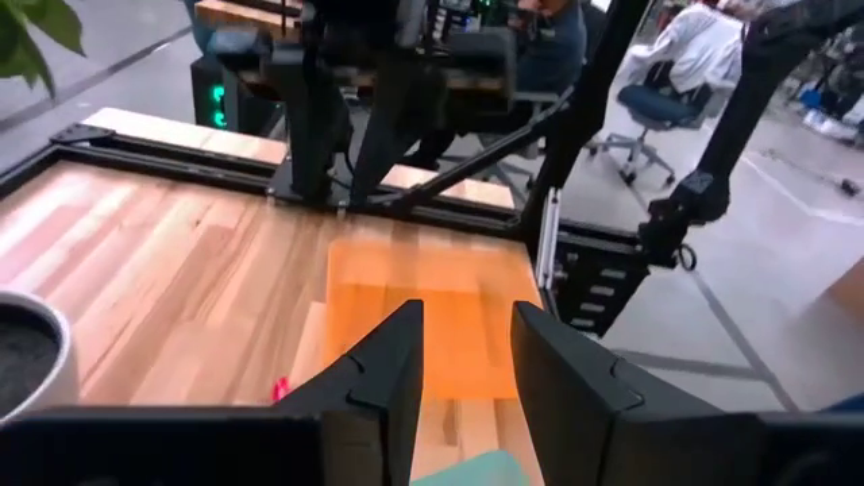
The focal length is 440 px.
You're looking through the wrist camera. How would you move to aim straight at the white plant pot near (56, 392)? Answer in a sentence.
The gripper is lined up with the white plant pot once it moves 24.7 cm to the left and 12.2 cm down.
How far must I push the gripper forward so the fingertips line up with the white plant pot? Answer in a sentence.
Measured along the approach axis, the fingertips are short of the white plant pot by 12.6 cm.
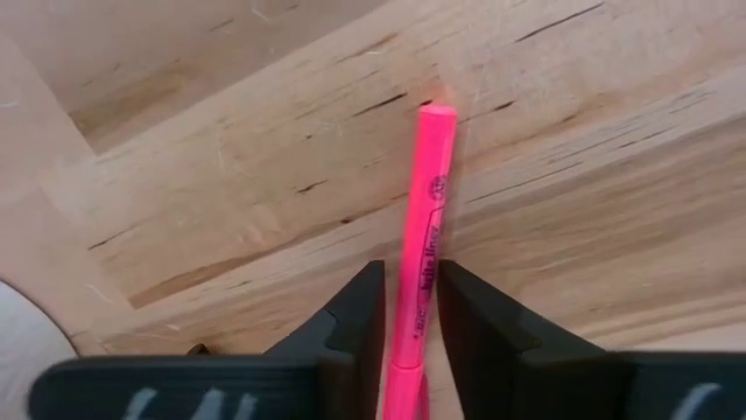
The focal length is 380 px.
You're looking through the wrist camera. How would you move to aim straight at the pink pen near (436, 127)? Answer in a sentence.
The gripper is lined up with the pink pen once it moves 0.3 cm to the right and 4.2 cm up.
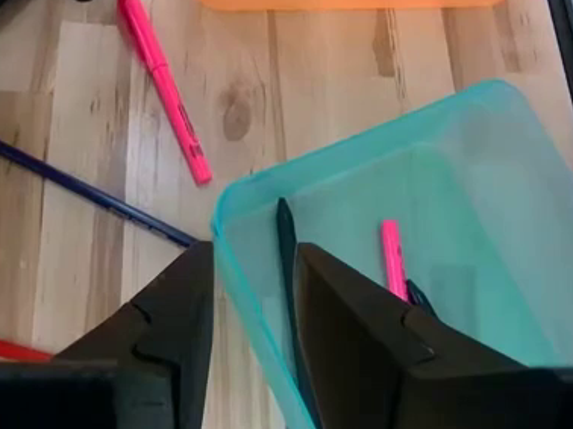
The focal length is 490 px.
You're looking through the wrist camera. How would you move to aim straight at the pink pen near (128, 2)? Answer in a sentence.
The gripper is lined up with the pink pen near (128, 2) once it moves 6.7 cm to the left and 5.6 cm up.
